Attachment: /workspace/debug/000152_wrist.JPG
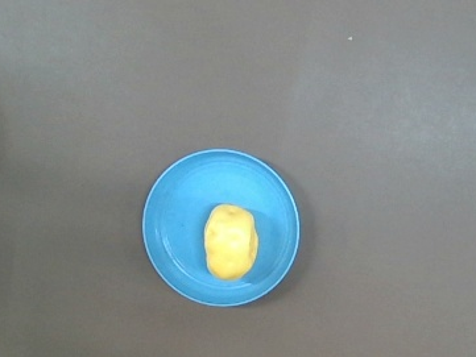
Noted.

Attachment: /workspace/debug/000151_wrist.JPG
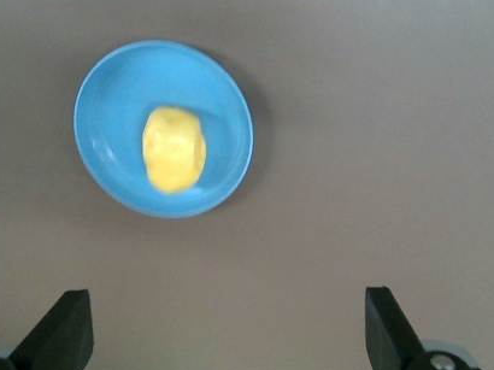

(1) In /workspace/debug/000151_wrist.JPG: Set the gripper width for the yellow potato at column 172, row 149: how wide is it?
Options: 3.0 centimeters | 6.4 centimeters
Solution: 6.4 centimeters
